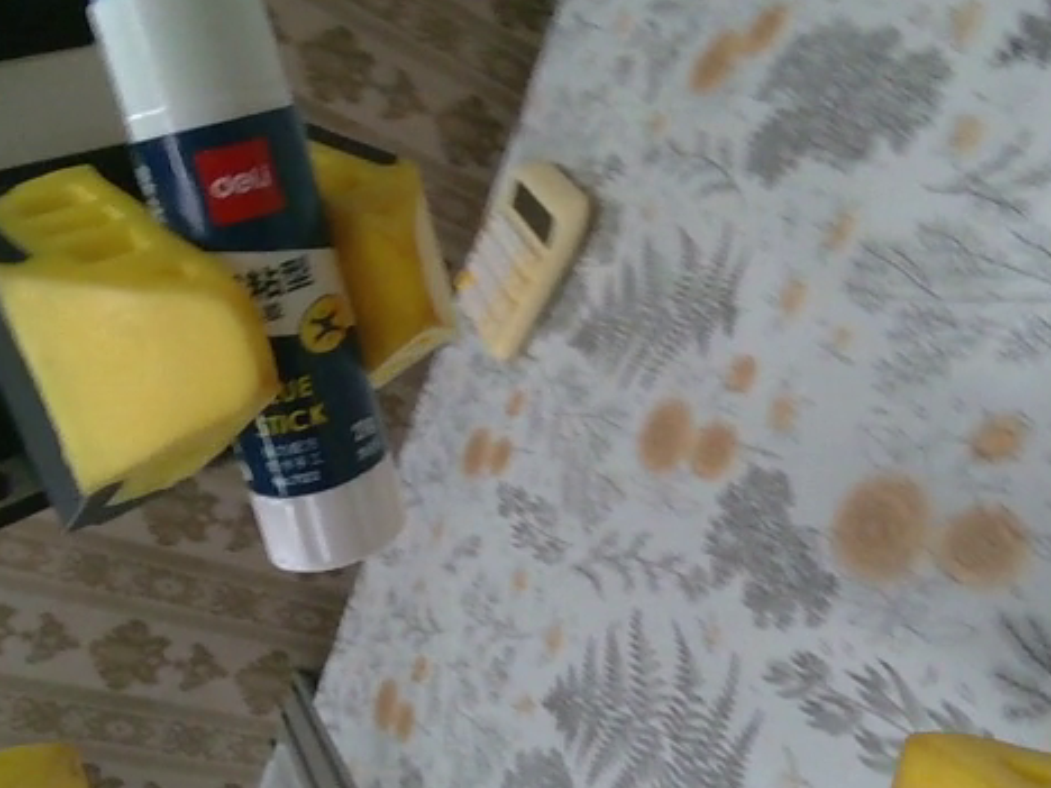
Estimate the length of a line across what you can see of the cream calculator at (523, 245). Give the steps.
Real size ≈ 12.6 cm
Endpoints: (476, 328), (563, 176)
Apparent size = sqrt((563 - 476)^2 + (328 - 176)^2) = 175 px
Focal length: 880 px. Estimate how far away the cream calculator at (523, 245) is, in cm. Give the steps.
Distance from the camera = focal length * real size / apparent size = 880 * 12.6 / 175 = 63.4 cm
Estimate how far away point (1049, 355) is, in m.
0.293
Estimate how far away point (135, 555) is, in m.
0.783
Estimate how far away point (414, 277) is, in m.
0.134
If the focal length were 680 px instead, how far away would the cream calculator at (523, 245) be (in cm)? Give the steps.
Distance from the camera = focal length * real size / apparent size = 680 * 12.6 / 175 = 49.0 cm
